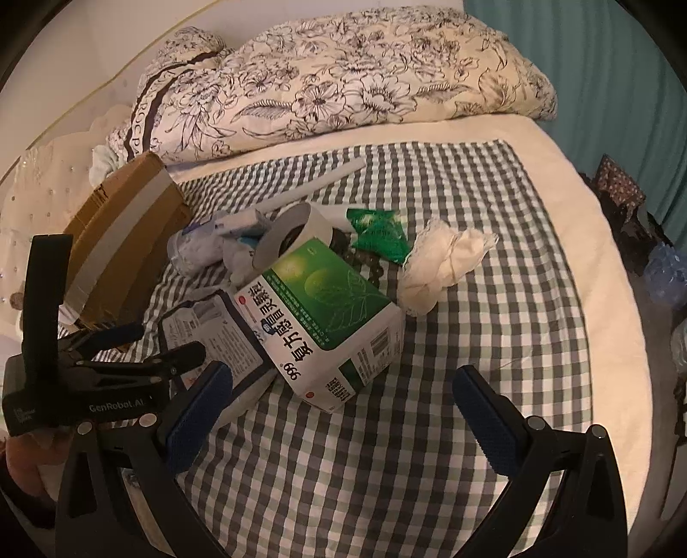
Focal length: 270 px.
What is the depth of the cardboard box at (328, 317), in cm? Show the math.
Actual span ≈ 7.4 cm
Opposite edges: (274, 362), (370, 284)
Apparent span = √((370 − 274)² + (362 − 284)²) = 124 px
Distance = focal length × actual span ÷ apparent span = 270 × 7.4 ÷ 124 = 16.1 cm
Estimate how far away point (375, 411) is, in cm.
18.6
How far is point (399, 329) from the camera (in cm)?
17.2
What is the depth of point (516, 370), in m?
0.17
